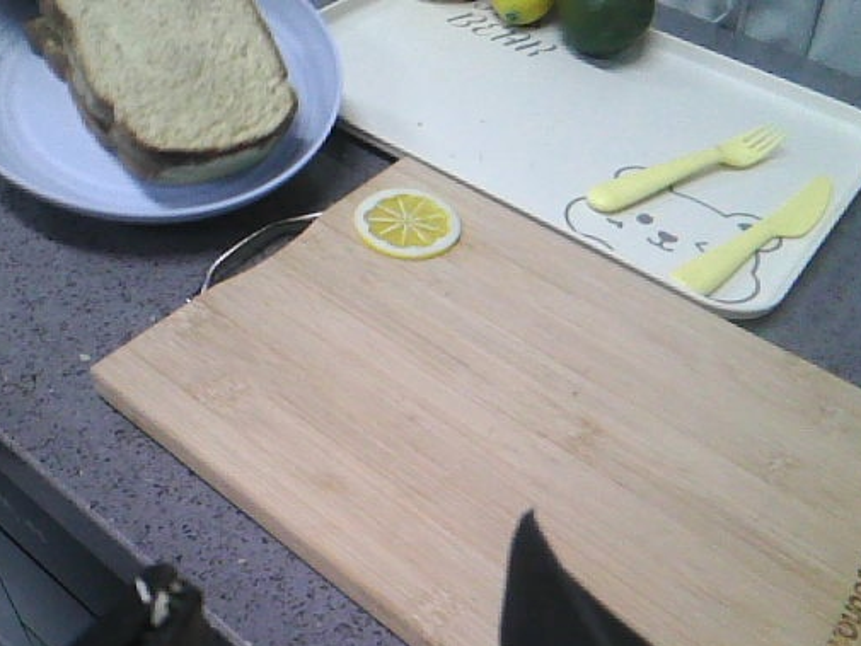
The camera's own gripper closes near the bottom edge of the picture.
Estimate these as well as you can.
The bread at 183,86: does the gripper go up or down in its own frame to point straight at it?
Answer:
Move up.
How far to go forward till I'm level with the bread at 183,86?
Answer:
39.7 centimetres from the fingertips.
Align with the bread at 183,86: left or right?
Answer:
Left for the bread at 183,86.
